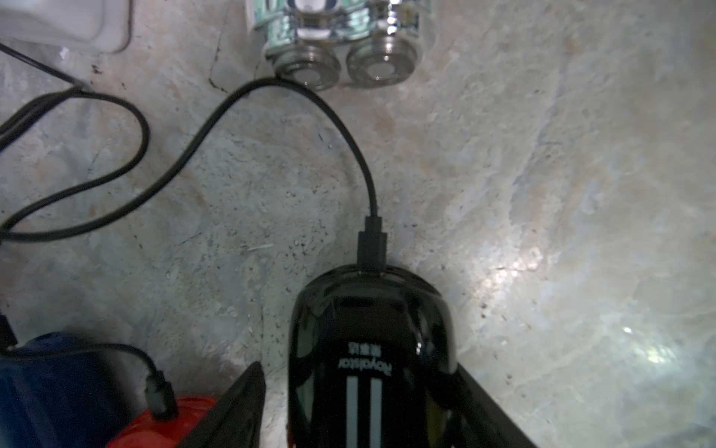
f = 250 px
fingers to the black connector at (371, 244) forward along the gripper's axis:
0.6 in
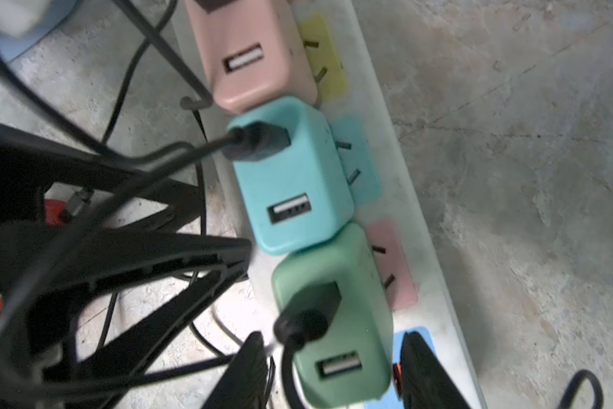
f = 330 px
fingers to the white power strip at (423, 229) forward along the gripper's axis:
1.8 in
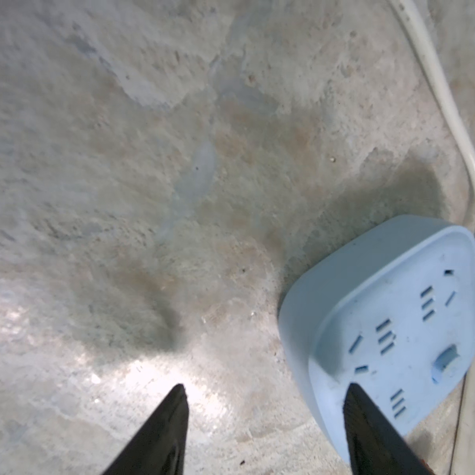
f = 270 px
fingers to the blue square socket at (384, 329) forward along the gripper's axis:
0.7 in
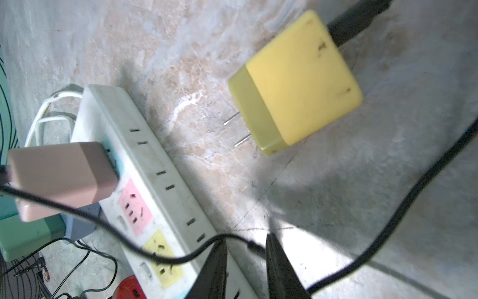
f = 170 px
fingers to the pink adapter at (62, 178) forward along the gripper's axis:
1.0 in
